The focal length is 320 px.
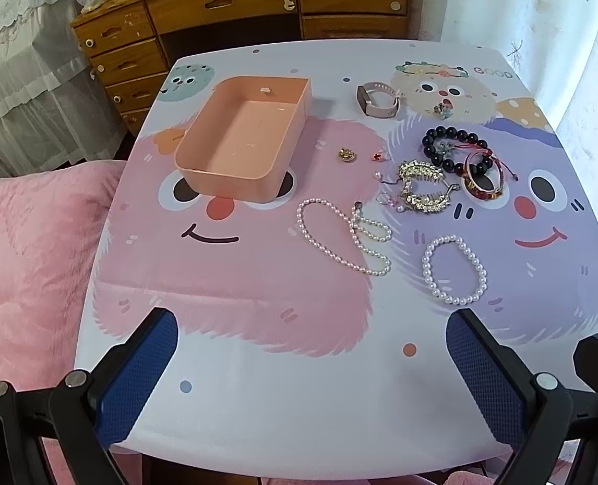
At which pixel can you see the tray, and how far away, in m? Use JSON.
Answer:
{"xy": [242, 144], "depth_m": 0.403}

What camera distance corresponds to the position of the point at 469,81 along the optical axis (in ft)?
1.419

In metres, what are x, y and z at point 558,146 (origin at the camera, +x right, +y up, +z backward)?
(0.396, 0.139, -0.355)

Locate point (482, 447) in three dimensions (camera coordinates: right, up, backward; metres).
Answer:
(0.166, -0.194, -0.217)

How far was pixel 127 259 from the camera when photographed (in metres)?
0.346

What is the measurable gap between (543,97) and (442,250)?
1.199 feet

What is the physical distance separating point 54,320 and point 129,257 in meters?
0.318

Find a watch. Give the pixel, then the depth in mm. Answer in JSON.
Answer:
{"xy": [378, 100], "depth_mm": 422}

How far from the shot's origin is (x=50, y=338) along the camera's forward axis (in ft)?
1.478

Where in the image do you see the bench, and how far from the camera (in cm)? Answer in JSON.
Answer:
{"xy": [310, 399], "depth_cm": 26.2}

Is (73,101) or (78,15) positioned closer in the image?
(78,15)

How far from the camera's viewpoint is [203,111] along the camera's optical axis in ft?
1.259

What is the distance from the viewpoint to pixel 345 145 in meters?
0.387

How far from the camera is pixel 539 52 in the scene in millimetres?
345

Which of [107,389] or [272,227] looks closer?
[107,389]

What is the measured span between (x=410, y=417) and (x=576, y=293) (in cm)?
23.8

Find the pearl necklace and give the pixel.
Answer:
(345, 235)

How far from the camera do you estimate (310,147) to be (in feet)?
1.283

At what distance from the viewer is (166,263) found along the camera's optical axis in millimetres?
339

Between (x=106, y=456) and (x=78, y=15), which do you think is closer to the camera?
(x=106, y=456)

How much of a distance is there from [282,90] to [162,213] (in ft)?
0.765
